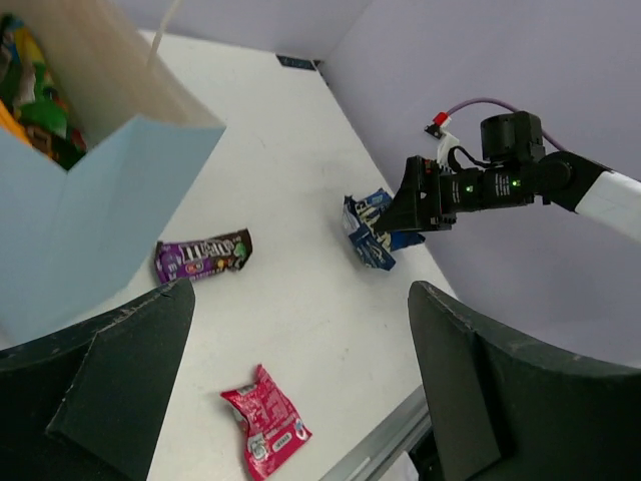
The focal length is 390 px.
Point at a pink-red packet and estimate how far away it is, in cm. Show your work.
Position in the image: (265, 423)
Edge pixels: (232, 389), (287, 460)
Apparent span = √((287 - 232)² + (460 - 389)²) = 90 px
Real span ≈ 10.1 cm
Distance = focal length × real span / apparent span = 390 × 10.1 / 90 = 43.8 cm
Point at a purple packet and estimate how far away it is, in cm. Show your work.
Position in the image: (200, 258)
Edge pixels: (154, 264), (252, 249)
Apparent span = √((252 - 154)² + (264 - 249)²) = 99 px
Real span ≈ 12.4 cm
Distance = focal length × real span / apparent span = 390 × 12.4 / 99 = 48.8 cm
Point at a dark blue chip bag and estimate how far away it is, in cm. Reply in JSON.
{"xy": [368, 231], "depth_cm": 61.8}
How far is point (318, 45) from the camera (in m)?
0.884
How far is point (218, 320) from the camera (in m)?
0.469
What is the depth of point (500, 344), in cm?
8.4
